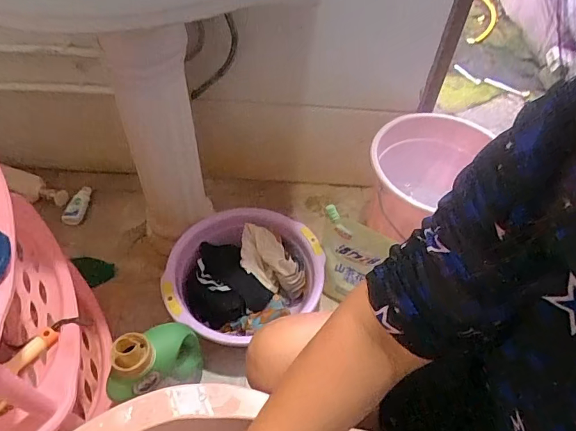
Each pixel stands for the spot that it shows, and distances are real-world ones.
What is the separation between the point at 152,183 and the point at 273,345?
1.988ft

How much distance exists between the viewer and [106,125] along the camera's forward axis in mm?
1147

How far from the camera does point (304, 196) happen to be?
1.244 metres

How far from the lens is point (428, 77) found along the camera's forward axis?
1.013 m

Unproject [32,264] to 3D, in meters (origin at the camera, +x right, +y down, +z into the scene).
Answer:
(-0.440, 0.084, 0.738)

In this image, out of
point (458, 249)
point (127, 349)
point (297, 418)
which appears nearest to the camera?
point (458, 249)

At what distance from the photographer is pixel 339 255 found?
3.169 ft

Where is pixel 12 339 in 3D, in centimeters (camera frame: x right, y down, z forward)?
(-42.1, 19.0, 65.6)

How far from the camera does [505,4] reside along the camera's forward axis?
209.5 cm

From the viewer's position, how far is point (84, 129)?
1.150 m

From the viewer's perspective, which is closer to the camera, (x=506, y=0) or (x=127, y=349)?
(x=127, y=349)

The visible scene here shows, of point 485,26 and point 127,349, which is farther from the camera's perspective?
point 485,26

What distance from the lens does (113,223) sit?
3.697 ft

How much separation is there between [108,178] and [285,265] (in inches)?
23.76

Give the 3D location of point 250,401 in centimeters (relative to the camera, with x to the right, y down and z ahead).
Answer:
(-3.8, 19.1, 44.0)

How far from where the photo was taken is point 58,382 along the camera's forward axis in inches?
23.34

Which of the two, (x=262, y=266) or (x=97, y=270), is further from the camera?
(x=97, y=270)

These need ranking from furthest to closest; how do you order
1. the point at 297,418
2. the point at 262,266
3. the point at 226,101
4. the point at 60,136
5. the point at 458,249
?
1. the point at 60,136
2. the point at 226,101
3. the point at 262,266
4. the point at 297,418
5. the point at 458,249

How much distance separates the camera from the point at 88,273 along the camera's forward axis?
1031 millimetres

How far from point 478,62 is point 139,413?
81.24 inches

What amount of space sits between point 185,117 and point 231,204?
0.420m

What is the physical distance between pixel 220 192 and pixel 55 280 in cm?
58.4

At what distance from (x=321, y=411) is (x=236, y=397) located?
0.386 feet
